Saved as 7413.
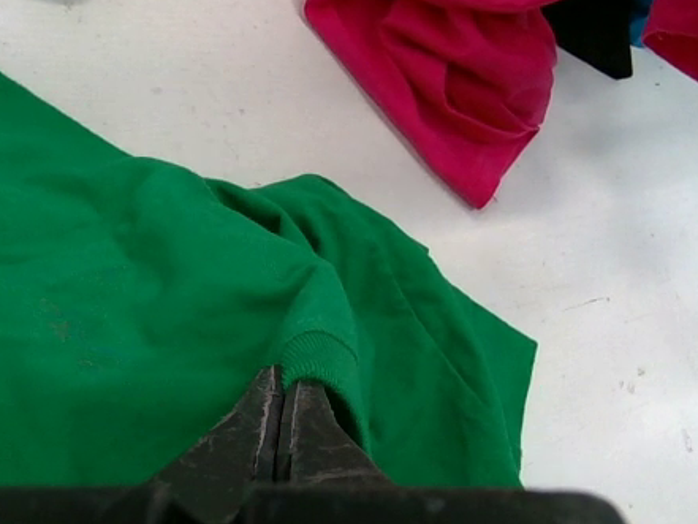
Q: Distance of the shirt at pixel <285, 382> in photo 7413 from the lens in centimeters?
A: The image puts the shirt at pixel <285, 382> in photo 7413 at a depth of 13.2 centimetres.
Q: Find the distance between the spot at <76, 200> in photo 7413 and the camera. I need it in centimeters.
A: Looking through the camera, the spot at <76, 200> in photo 7413 is about 23.1 centimetres away.
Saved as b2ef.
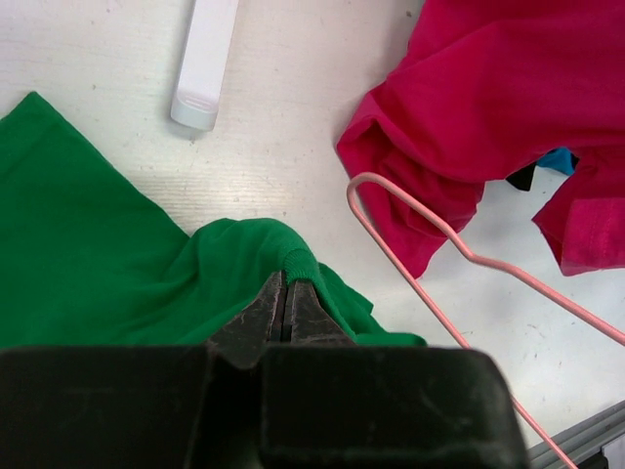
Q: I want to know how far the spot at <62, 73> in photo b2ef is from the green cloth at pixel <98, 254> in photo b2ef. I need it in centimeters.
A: The spot at <62, 73> in photo b2ef and the green cloth at pixel <98, 254> in photo b2ef are 11.8 centimetres apart.
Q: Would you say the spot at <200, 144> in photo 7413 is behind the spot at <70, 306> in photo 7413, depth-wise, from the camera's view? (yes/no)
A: yes
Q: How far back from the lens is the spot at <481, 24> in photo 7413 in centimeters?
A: Along the camera's viewing axis, the spot at <481, 24> in photo 7413 is 34.4 centimetres out.
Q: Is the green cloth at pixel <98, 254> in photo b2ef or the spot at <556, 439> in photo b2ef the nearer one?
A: Of the green cloth at pixel <98, 254> in photo b2ef and the spot at <556, 439> in photo b2ef, the lower depth value goes to the green cloth at pixel <98, 254> in photo b2ef.
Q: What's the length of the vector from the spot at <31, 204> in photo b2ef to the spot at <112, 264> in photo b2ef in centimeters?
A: The distance of the spot at <31, 204> in photo b2ef from the spot at <112, 264> in photo b2ef is about 5.8 centimetres.
